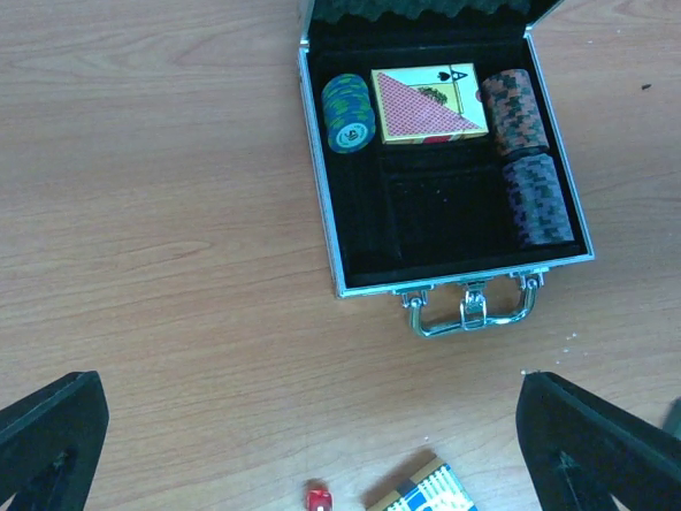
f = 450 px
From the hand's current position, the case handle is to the right.
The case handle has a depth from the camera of 0.347 metres.
